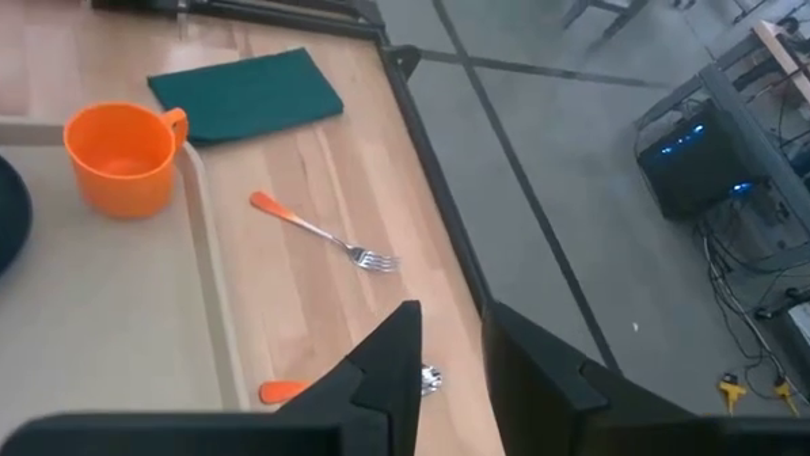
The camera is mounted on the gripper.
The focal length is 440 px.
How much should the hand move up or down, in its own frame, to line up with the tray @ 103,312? Down by 15.7 centimetres.
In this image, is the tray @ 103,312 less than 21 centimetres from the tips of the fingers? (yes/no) No.
